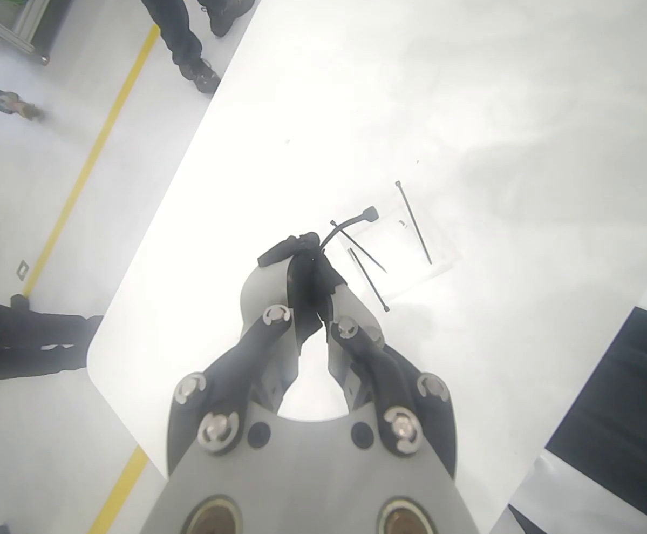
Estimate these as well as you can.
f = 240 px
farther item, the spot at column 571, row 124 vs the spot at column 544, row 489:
The spot at column 544, row 489
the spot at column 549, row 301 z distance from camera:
24 cm
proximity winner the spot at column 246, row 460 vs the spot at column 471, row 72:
The spot at column 246, row 460
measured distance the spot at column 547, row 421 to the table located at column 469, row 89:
36 cm
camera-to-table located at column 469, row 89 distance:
29 cm
